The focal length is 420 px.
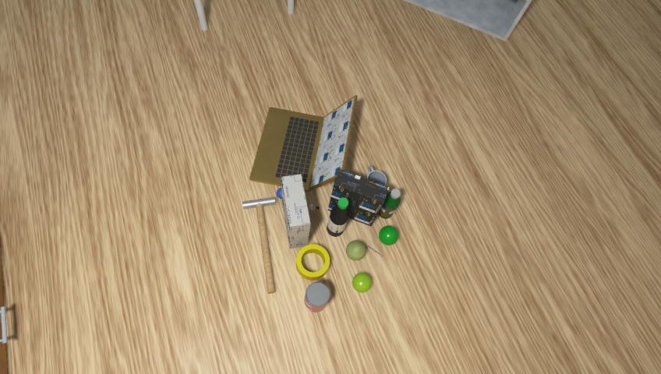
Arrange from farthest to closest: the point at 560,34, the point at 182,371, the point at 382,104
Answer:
the point at 560,34 > the point at 382,104 > the point at 182,371

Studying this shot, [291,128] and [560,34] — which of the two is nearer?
[291,128]

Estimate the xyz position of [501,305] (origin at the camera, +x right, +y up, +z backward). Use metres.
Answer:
(0.564, -0.389, -1.368)

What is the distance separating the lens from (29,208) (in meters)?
1.358

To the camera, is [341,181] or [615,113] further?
[615,113]

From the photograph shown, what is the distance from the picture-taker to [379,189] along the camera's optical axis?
1266 millimetres

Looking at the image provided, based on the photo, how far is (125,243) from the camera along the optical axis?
1339 millimetres

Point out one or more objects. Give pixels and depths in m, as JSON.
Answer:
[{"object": "bottle", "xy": [390, 204], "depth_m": 1.355}, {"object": "ball", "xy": [388, 235], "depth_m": 1.366}]

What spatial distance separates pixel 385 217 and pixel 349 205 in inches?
6.69

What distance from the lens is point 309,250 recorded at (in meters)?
1.350

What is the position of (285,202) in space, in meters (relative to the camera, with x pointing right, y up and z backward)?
(-0.131, -0.044, -1.213)

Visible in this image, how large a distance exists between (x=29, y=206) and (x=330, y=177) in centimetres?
99.1

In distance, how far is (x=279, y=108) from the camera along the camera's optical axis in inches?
63.00

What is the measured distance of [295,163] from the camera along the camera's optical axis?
59.25 inches

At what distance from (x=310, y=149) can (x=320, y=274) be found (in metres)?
0.474

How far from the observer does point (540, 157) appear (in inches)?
64.22

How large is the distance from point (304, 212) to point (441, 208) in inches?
22.02

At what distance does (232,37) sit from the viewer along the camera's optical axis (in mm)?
1744
